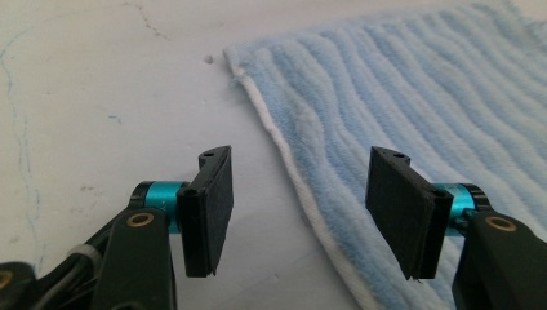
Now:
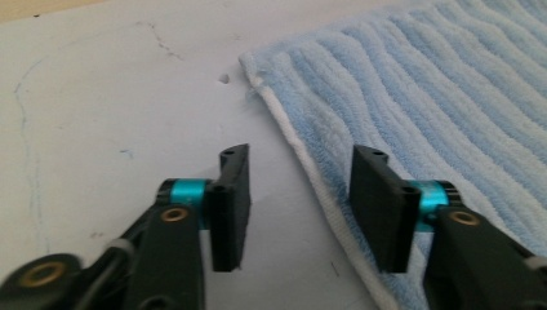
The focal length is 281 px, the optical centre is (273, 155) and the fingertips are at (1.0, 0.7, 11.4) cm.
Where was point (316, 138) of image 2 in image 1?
[291, 127]
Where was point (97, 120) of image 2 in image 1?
[85, 88]
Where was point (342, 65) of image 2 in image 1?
[318, 61]
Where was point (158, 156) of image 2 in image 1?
[145, 123]
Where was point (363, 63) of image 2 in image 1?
[336, 63]
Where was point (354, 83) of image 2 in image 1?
[327, 78]
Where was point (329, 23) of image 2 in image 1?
[309, 26]
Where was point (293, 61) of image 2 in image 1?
[273, 56]
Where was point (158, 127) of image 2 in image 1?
[145, 98]
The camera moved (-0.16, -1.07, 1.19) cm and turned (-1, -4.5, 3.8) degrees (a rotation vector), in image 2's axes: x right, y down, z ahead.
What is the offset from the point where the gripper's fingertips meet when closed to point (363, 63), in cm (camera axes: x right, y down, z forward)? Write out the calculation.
Match in image 1: (336, 63)
Lens distortion: small
Without the rotation = (336, 63) rotated by (1, 4.5, -3.8) degrees = (353, 51)
Disparity in y = 51 − 63 = -12 px
Pixels from centre = 51 − 155 = -104 px
Depth = (focal length × move down − pixels from centre × move ahead) ÷ disparity = (281 × (-1.07) − (-104) × 1.19) ÷ (-12) = (-300.67 − (-123.76)) ÷ (-12) = -176.91 ÷ (-12) = 14.7 cm
Right of the camera = (x − centre x) × depth ÷ focal length = (363 − 273) × 14.7 ÷ 281 = 4.7 cm
Down from the camera = (y − centre y) × depth ÷ focal length = (63 − 155) × 14.7 ÷ 281 = -4.8 cm
From the fingertips = (right, down, depth) − fingertips = (4.7, -4.8, 14.7) − (1.0, 0.7, 11.4) = (3.7, -5.5, 3.3) cm
Is that point where the fingertips would close? no
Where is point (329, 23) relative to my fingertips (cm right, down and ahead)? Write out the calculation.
Match in image 1: (309, 26)
Lens distortion: small
Without the rotation = (309, 26) rotated by (1, 4.5, -3.8) degrees = (323, 16)
Disparity in y = 16 − 23 = -7 px, too small to triangulate
Estimated depth ≈ 17.3 cm
Right of the camera = (x − centre x) × depth ÷ focal length = (329 − 273) × 17.3 ÷ 281 = 3.4 cm
Down from the camera = (y − centre y) × depth ÷ focal length = (23 − 155) × 17.3 ÷ 281 = -8.1 cm
From the fingertips = (right, down, depth) − fingertips = (3.4, -8.1, 17.3) − (1.0, 0.7, 11.4) = (2.4, -8.8, 5.9) cm
Is that point where the fingertips would close? no
